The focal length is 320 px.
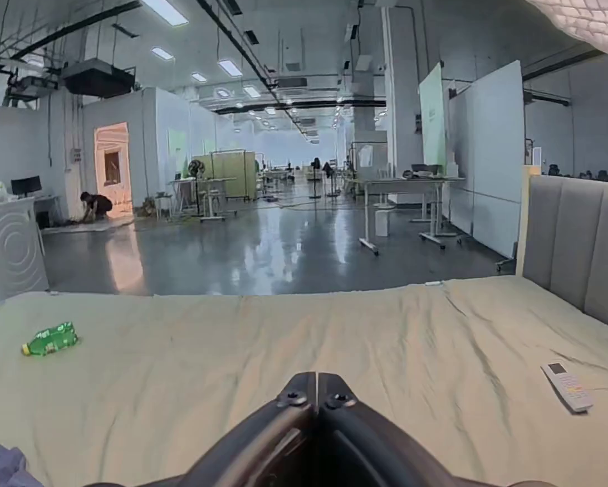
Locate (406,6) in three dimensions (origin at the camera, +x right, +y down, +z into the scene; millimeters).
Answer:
(1946, -4619, 4821)

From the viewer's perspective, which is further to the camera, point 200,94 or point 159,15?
point 200,94

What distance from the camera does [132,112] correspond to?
616.9 cm

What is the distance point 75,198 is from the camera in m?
6.114

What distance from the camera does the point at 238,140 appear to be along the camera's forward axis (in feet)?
23.256

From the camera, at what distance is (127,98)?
6107 millimetres

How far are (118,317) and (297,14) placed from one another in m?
7.438

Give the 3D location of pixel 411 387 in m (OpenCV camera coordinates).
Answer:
(0.188, 0.255, 0.499)

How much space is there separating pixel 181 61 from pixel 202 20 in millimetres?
1284

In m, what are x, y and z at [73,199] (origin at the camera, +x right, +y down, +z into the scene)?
(-5.356, -0.994, 6.050)

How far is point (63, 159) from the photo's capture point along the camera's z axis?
18.705 feet

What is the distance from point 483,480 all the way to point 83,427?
1.996 feet

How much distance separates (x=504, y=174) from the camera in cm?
244.0

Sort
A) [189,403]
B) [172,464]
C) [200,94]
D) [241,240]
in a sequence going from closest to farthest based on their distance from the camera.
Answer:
[172,464] → [189,403] → [241,240] → [200,94]

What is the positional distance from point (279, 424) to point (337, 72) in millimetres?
8351

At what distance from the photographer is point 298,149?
7.018m

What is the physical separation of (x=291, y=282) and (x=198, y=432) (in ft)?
6.865

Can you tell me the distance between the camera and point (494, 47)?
5709 millimetres

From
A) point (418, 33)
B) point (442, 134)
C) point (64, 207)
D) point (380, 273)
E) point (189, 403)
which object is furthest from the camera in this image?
point (64, 207)

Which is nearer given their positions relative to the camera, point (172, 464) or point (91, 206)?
point (172, 464)

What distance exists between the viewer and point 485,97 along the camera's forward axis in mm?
2624

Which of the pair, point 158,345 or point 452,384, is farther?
point 158,345

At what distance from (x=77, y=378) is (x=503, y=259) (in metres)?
3.176
